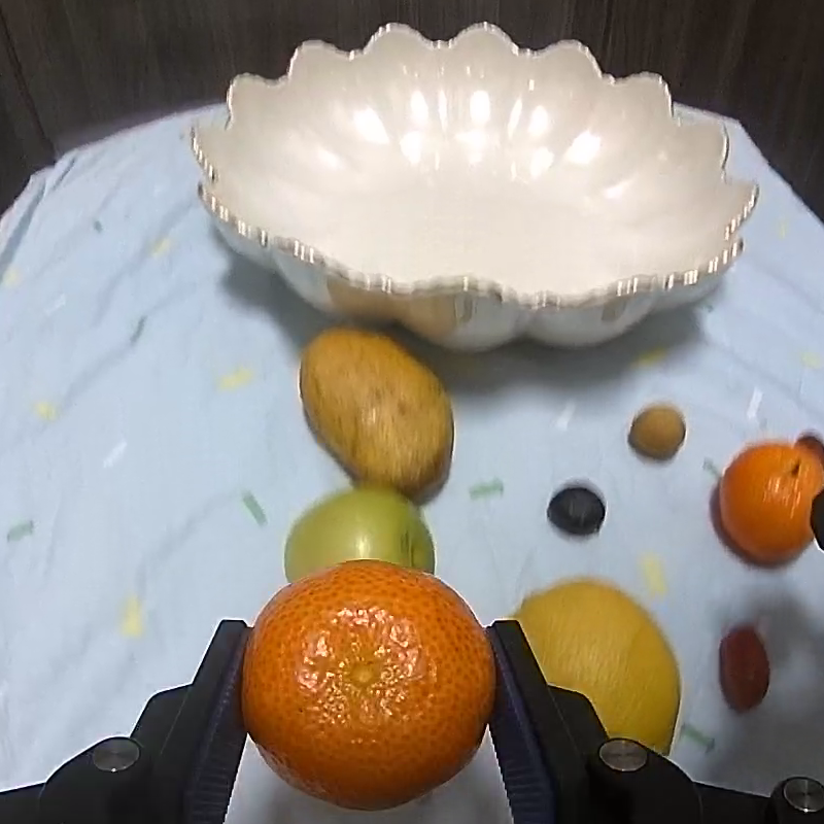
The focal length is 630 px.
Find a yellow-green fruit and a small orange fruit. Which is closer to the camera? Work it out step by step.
Yellow-green fruit: pixel (594, 642), depth ≈ 15.6 cm
Small orange fruit: pixel (366, 660), depth ≈ 9.4 cm
Comparison: 9.4 < 15.6
Closer to the camera: small orange fruit
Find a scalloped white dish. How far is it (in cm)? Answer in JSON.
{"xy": [475, 191], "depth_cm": 33.6}
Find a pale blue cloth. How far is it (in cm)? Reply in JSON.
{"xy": [119, 460], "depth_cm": 24.8}
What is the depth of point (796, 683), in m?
0.185
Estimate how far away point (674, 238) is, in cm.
28.5
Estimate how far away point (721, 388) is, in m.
0.258
